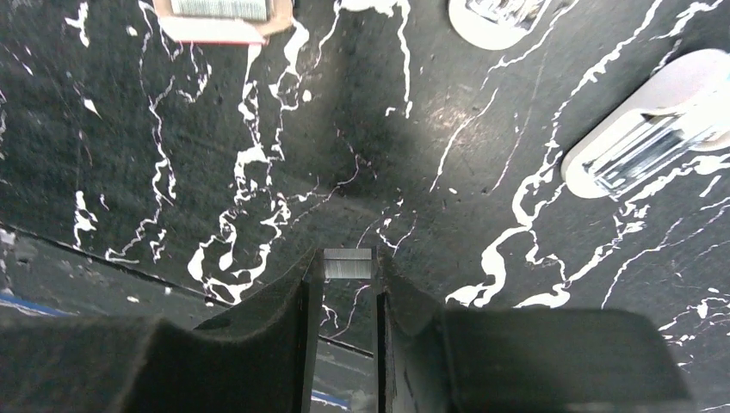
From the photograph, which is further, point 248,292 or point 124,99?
point 248,292

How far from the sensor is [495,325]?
0.033 metres

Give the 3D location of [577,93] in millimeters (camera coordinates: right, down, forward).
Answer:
(86, -47, 150)

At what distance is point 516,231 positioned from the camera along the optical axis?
190 mm

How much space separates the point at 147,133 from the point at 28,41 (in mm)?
53

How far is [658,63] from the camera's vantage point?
14.2 cm

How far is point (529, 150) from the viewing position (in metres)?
0.165

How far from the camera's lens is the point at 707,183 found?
0.169 m

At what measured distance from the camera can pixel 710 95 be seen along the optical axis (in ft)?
0.418

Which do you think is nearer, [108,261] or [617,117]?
[617,117]

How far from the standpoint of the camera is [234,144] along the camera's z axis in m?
0.172

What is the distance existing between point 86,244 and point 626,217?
0.292 metres

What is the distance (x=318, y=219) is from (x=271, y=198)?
0.086 ft

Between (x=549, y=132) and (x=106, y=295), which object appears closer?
(x=549, y=132)

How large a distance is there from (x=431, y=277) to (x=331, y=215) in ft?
0.224

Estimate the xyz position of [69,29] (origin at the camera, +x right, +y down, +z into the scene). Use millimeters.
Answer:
(-118, -72, 147)

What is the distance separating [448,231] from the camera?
7.60 inches
